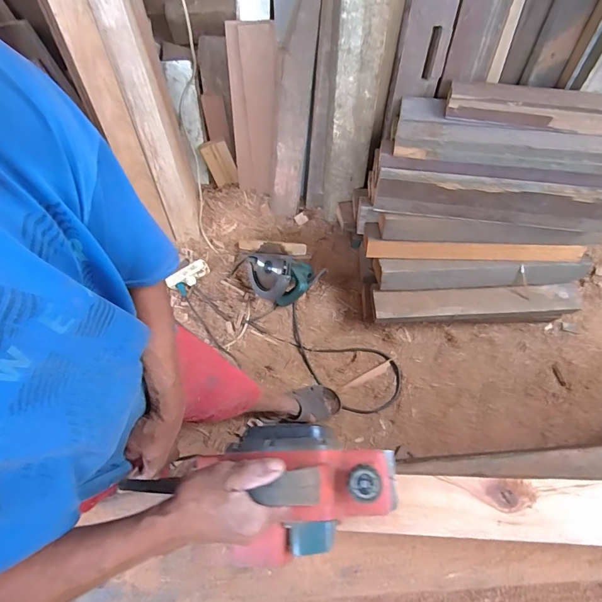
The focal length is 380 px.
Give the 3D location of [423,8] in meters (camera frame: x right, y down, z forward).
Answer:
(0.338, -0.807, 1.038)

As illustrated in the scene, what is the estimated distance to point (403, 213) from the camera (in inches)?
44.40

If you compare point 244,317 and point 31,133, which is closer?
point 31,133

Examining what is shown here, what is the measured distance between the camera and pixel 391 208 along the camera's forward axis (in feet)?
3.666

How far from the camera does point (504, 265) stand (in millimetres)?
1190

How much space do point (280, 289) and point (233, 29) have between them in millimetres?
834

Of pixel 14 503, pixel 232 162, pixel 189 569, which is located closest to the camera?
pixel 14 503

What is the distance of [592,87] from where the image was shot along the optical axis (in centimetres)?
105.4

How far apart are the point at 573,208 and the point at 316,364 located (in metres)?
0.886

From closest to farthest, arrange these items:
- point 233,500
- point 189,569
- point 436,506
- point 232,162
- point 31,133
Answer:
point 31,133 → point 233,500 → point 436,506 → point 189,569 → point 232,162

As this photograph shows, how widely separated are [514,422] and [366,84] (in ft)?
3.775

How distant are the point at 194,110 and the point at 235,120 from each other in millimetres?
159

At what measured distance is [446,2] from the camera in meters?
1.016

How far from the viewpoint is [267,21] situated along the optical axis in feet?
3.823

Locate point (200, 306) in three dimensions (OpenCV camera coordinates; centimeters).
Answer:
(-36.7, 2.0, 137.3)

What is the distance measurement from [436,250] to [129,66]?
1.049 meters

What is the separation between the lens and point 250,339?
1334mm

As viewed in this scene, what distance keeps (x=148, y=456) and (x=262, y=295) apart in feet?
2.610

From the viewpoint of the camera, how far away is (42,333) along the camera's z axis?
10.63 inches

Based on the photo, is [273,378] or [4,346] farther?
[273,378]

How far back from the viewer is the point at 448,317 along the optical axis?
1.219m

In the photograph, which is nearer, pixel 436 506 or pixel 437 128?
pixel 436 506

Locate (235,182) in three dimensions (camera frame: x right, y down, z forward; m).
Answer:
(-0.267, -0.485, 1.538)
